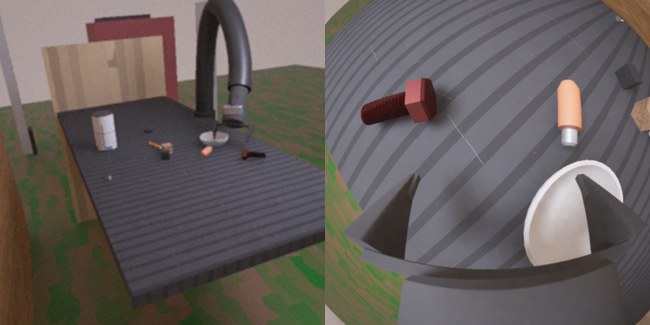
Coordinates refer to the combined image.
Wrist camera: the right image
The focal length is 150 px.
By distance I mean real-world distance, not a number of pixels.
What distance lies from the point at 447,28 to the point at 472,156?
0.479ft

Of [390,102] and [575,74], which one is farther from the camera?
[575,74]

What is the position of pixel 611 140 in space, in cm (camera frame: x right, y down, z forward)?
(12.4, -2.2, 11.6)

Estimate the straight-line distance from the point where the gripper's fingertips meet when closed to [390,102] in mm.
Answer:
96

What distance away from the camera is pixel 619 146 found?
0.117 meters

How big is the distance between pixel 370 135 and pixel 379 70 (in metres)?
0.075

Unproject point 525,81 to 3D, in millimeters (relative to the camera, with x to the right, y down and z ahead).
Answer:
(34, -70, 116)

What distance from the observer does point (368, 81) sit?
115 mm

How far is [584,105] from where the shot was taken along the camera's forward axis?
0.117 metres

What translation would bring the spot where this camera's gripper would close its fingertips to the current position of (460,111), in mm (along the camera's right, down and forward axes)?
(-30, -49, 33)

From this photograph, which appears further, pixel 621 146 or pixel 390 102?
pixel 621 146

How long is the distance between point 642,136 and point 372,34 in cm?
38.5

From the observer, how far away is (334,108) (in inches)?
4.48

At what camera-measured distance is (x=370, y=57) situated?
0.378 ft

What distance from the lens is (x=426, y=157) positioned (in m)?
0.114

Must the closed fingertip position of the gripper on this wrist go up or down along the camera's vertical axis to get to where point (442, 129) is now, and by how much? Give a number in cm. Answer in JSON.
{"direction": "up", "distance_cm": 3.5}

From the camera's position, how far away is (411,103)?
84mm

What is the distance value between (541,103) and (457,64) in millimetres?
82

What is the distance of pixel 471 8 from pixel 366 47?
0.147 m

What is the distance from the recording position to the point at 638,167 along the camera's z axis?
117 mm

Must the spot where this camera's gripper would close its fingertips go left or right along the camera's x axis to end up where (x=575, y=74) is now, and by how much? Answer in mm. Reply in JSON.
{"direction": "right", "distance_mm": 81}

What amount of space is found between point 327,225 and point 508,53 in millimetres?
1705

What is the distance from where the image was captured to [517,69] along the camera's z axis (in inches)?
4.58

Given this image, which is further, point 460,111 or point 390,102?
point 460,111

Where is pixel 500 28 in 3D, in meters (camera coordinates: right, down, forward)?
(0.016, -0.141, 0.117)
